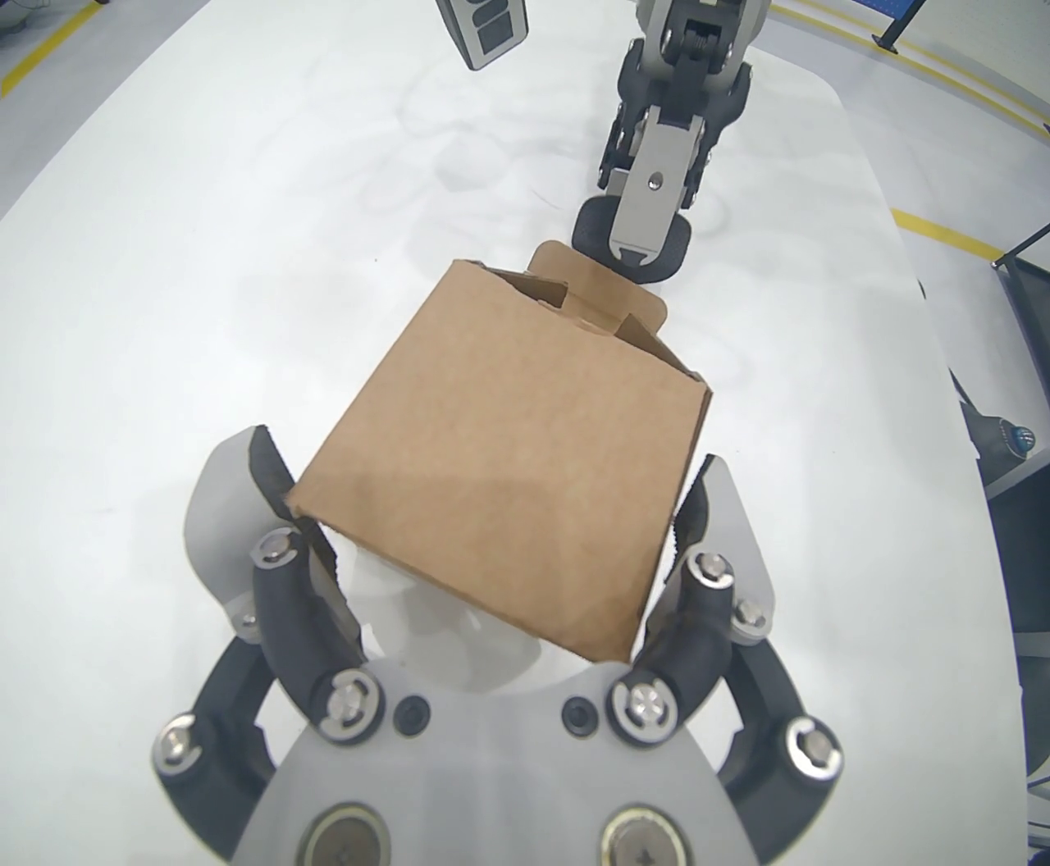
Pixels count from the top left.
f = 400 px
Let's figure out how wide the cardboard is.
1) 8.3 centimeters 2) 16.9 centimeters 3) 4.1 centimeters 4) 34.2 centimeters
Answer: 1)
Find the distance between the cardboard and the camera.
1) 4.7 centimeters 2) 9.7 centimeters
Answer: 2)
